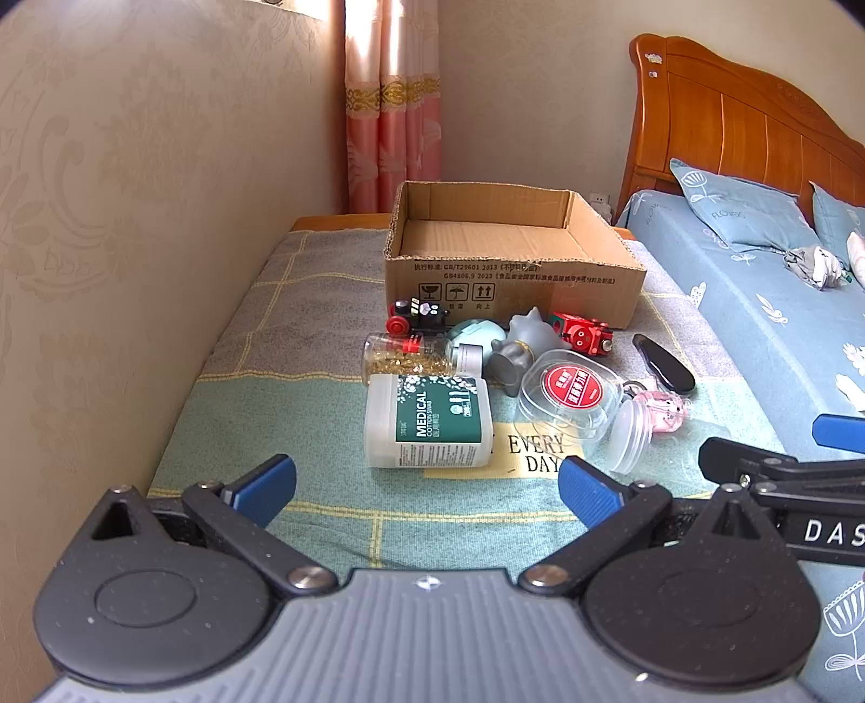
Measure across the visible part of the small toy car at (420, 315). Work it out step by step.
True size ~ 4.9 cm
Endpoints: (388, 318), (447, 314)
Apparent size = sqrt((447 - 388)**2 + (318 - 314)**2) = 59 px
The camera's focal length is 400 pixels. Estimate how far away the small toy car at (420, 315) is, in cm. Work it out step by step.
Distance = focal length * true size / apparent size = 400 * 4.9 / 59 = 33.2 cm
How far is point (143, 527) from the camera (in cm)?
6.7
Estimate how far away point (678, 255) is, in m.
0.947
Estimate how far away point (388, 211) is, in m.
0.837
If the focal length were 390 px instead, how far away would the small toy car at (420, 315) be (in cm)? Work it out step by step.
Distance = focal length * true size / apparent size = 390 * 4.9 / 59 = 32.4 cm
